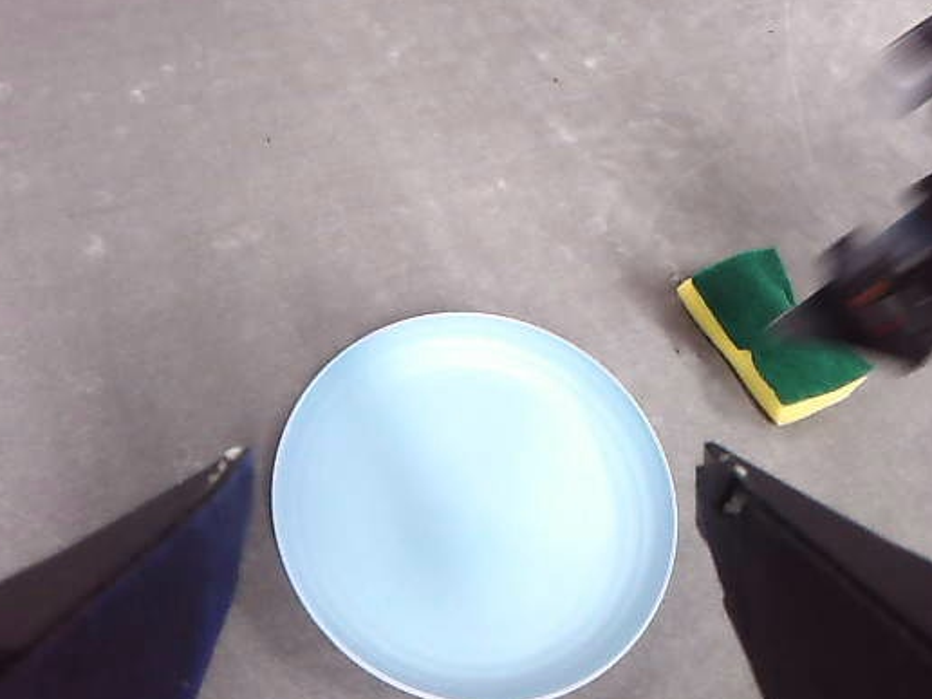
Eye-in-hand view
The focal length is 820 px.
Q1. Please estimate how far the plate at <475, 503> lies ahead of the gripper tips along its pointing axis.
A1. For the fingertips to be even with the plate at <475, 503>, the arm must advance 0.245 meters.

